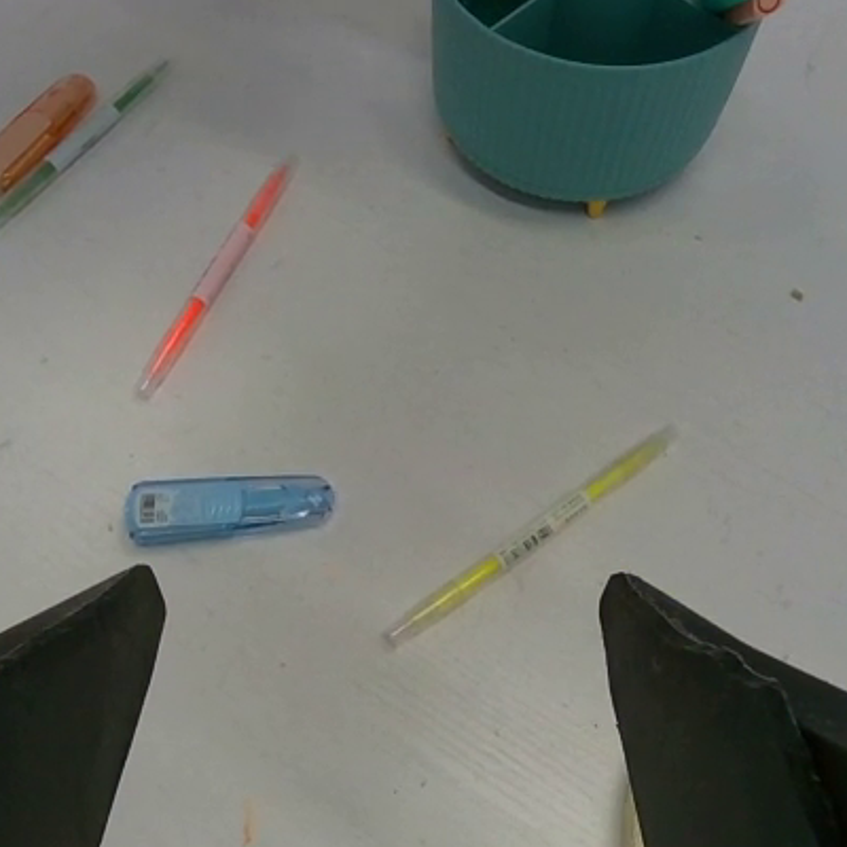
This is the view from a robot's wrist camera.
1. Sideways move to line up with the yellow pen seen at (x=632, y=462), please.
right 100 mm
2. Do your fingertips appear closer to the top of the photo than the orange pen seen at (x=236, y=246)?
no
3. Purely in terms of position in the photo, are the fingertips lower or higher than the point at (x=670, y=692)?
higher
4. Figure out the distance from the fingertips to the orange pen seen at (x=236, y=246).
roughly 303 mm
